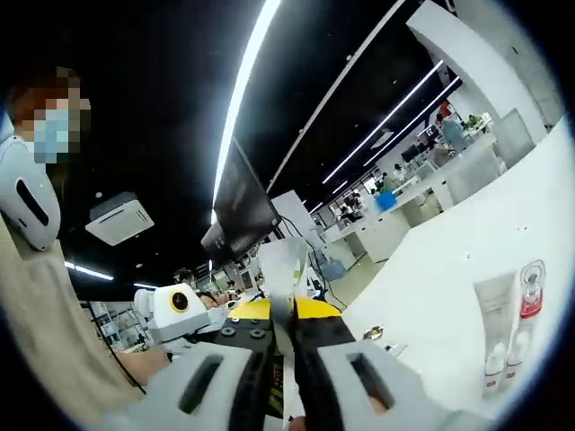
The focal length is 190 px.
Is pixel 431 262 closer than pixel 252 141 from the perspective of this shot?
Yes

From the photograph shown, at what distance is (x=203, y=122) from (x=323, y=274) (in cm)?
337.7

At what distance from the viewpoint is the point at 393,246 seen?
8.071 ft

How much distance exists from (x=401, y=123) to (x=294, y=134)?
3.961m

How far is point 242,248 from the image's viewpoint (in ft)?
3.044

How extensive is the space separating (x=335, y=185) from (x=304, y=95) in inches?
146.41

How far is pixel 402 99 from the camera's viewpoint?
128.60 inches

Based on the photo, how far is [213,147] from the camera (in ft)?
7.528

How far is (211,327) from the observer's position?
0.191 metres

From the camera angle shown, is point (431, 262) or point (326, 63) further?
point (326, 63)

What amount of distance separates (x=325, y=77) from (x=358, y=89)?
90.0cm

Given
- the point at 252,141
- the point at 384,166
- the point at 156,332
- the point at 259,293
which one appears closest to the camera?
the point at 156,332

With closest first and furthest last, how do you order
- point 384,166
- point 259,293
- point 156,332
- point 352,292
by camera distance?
point 156,332 < point 259,293 < point 352,292 < point 384,166

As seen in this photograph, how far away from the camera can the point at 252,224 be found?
728 mm

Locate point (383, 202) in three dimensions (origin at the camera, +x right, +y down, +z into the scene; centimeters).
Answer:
(152.2, -19.5, 268.2)

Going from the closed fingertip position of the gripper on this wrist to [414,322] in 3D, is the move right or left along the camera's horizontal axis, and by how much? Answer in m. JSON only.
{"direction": "right", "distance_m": 0.307}

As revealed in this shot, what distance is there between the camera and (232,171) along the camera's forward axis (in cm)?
71.4

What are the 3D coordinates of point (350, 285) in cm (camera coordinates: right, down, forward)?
(102.2, 112.1, 270.7)

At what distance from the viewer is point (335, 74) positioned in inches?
83.22

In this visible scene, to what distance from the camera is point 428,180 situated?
2209mm

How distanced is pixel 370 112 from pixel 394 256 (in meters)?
3.873

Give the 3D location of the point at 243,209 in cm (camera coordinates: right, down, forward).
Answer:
(-16.9, -2.1, 74.7)

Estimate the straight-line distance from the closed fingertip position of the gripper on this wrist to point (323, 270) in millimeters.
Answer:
3740

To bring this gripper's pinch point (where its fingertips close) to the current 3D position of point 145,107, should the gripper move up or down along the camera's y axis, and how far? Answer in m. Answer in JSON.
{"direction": "up", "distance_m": 1.092}

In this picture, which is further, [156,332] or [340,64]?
[340,64]

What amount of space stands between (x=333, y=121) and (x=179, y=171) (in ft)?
9.444

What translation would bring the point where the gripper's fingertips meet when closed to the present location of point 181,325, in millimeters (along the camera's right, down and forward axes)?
(-130, 70, 35)
